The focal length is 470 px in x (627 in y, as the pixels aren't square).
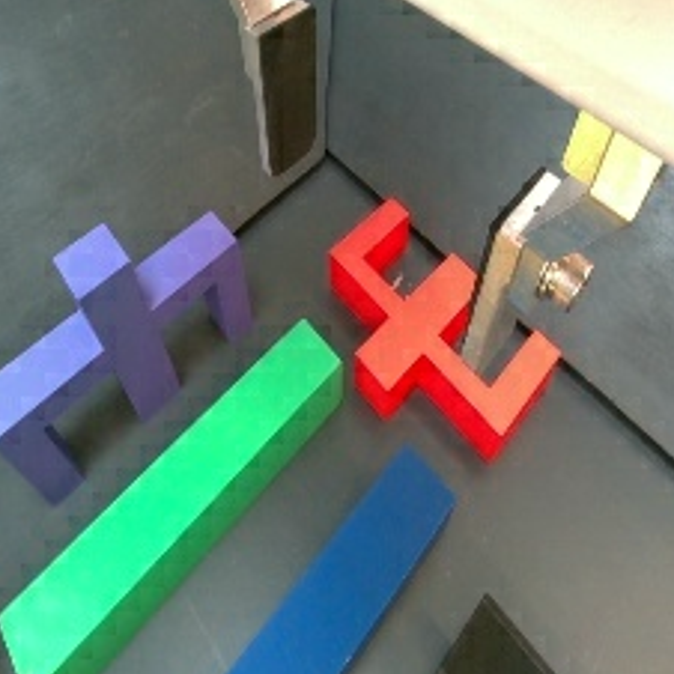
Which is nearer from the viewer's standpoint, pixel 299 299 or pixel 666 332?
pixel 666 332

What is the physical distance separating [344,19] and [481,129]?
0.138m

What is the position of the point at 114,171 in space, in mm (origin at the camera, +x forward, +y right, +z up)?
(340, -162, 91)

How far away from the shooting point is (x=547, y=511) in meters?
0.287

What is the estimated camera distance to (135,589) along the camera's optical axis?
239 millimetres

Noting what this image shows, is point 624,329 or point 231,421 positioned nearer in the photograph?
point 231,421

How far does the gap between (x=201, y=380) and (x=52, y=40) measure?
198 mm

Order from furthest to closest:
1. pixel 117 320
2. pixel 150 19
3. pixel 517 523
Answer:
pixel 150 19 > pixel 517 523 > pixel 117 320

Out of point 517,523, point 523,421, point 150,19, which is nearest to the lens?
point 517,523

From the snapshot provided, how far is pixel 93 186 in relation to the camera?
0.333 meters

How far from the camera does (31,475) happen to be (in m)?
0.267

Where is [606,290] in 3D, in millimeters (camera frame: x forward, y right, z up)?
(301, 177, 23)

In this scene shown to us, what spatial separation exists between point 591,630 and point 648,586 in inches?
1.67

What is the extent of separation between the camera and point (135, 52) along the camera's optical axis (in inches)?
13.39

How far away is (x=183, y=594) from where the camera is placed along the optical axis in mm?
268

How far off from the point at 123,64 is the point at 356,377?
0.784 ft

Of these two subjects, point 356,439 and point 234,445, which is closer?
point 234,445

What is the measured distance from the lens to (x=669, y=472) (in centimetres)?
29.7

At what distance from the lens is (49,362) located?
25.9 centimetres

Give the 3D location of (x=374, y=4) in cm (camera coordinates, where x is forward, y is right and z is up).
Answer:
(35.1, 2.8, 19.0)

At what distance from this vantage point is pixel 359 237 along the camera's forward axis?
1.156 feet

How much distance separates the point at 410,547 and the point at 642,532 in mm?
154

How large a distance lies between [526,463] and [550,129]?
0.537ft
